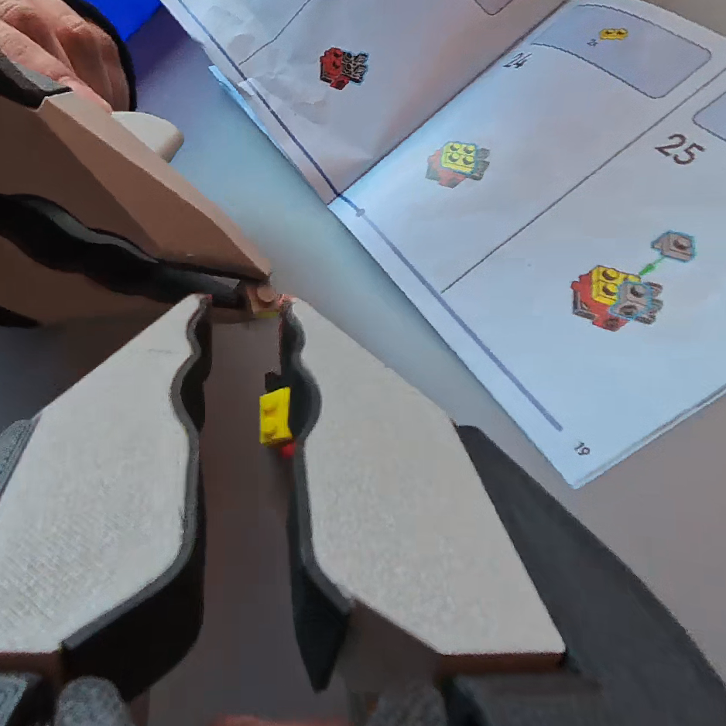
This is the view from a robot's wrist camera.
**Distance from camera to the surface at [291, 704] minus distance to the surface at [82, 540]: what is it? Measure in inches. A rough figure will do.**
approx. 3 inches

**If you measured from the camera, would the surface at [73, 255] or the surface at [412, 515] be closer?**
the surface at [412, 515]

**Tell me which of the surface at [569, 650] and the surface at [672, 542] sits nearer to the lens.**
the surface at [569, 650]

**camera to the surface at [128, 192] distance pls
Measure in inches. A rough figure will do.**
approx. 5 inches

**What is the direct line distance between the surface at [569, 650] and the surface at [672, 542]? Measure in inches. A rough figure will do.**
approx. 3 inches

